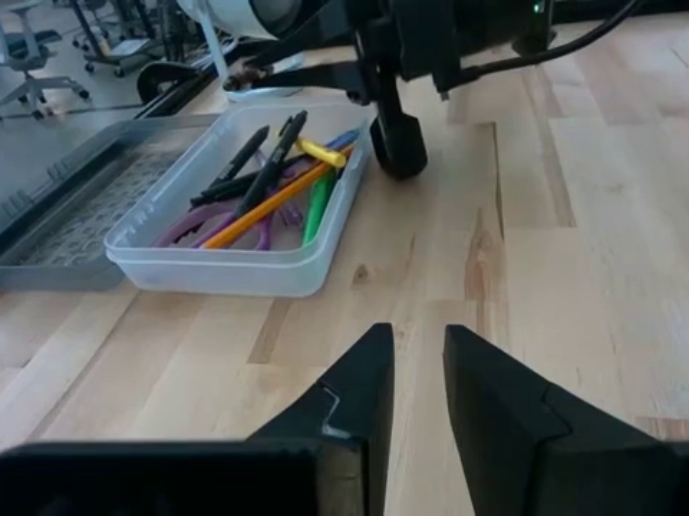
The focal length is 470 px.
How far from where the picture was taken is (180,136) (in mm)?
459

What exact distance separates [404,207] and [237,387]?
0.164 meters

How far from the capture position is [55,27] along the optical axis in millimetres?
3475

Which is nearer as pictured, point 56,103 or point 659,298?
point 659,298

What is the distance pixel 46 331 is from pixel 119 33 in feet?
13.402

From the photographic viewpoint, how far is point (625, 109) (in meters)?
0.372

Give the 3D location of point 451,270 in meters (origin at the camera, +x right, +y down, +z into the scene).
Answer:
(0.062, 0.007, 0.267)

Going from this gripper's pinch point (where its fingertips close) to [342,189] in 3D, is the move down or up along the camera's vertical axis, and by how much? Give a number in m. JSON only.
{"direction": "up", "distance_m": 0.064}

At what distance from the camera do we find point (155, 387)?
0.794ft

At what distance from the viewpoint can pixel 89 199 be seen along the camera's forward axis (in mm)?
406

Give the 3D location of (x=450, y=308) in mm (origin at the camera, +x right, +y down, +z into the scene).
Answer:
(56, 27, 244)

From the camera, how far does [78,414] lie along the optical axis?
0.780ft

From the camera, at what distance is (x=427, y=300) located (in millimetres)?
252

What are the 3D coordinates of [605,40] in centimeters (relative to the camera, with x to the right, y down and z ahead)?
(28.7, -24.0, 49.2)

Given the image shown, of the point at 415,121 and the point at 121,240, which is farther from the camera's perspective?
the point at 415,121

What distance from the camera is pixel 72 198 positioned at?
1.326ft

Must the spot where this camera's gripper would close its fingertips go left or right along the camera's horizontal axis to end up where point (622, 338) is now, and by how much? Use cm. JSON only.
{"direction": "right", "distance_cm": 11.3}

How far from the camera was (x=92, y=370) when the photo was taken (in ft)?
0.851

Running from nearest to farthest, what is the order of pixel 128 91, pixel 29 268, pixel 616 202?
pixel 616 202 < pixel 29 268 < pixel 128 91

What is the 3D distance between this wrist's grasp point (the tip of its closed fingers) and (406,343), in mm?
126

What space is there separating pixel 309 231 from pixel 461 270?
0.099m

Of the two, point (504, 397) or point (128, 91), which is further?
point (128, 91)

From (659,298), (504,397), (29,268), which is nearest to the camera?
(504,397)

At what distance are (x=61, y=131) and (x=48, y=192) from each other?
9.993 ft

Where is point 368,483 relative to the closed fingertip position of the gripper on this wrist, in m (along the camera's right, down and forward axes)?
(-0.015, 0.009, -0.050)

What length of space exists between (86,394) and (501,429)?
24.1cm

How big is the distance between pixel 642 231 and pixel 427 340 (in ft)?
0.485
